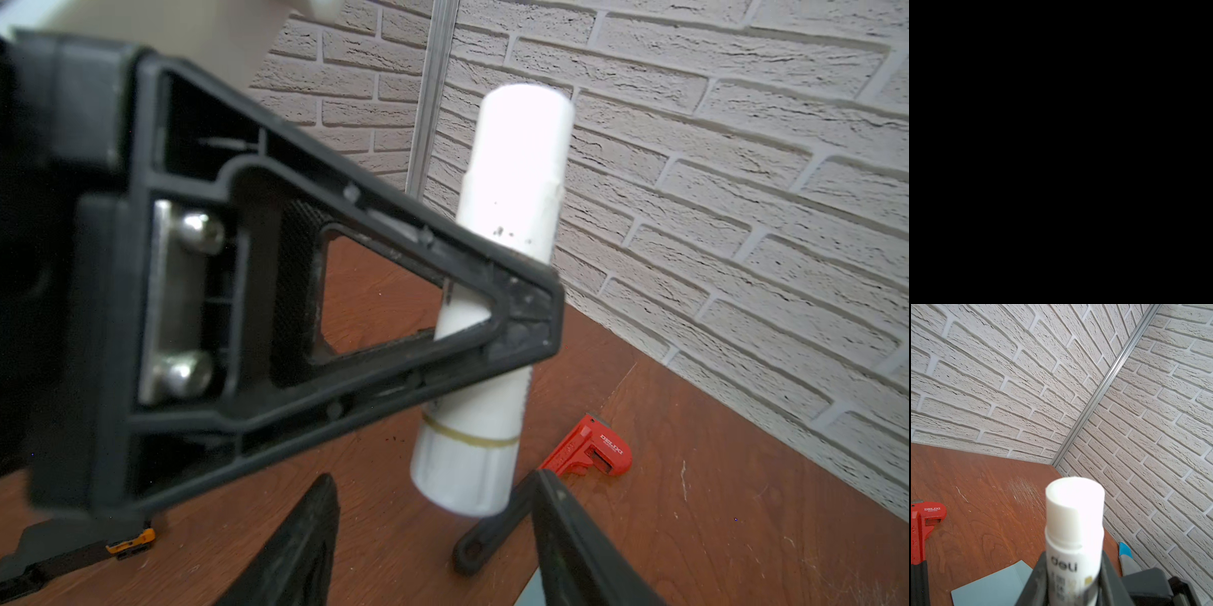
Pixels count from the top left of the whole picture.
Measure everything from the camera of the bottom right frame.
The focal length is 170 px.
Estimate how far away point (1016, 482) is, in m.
0.585
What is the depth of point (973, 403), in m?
0.522
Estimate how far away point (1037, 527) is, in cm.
48.0
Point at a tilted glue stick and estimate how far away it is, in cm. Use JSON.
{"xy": [1074, 526], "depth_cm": 6.2}
